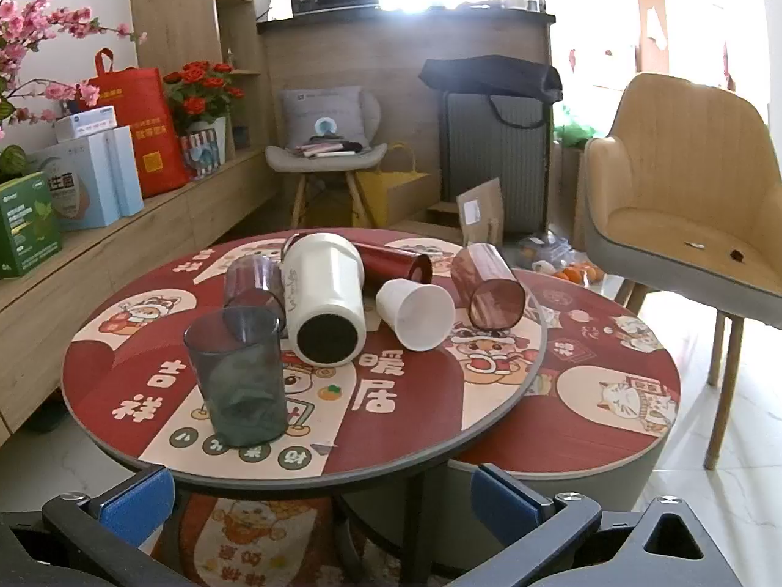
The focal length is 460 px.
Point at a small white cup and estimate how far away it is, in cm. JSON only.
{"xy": [418, 312], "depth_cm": 40.5}
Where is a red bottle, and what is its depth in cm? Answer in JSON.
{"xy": [393, 263], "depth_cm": 46.9}
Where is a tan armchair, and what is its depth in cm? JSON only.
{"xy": [699, 202], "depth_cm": 77.9}
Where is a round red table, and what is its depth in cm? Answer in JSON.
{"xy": [405, 422], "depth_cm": 34.2}
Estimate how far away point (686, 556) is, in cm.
6.1
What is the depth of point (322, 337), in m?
0.39
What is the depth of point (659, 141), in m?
0.79
